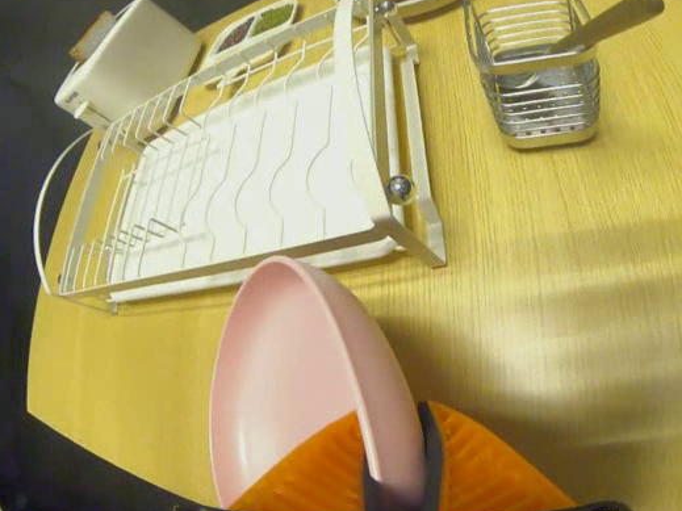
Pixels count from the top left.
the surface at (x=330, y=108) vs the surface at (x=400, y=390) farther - The surface at (x=330, y=108).
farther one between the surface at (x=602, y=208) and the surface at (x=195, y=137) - The surface at (x=195, y=137).
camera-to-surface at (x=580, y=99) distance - 216mm.
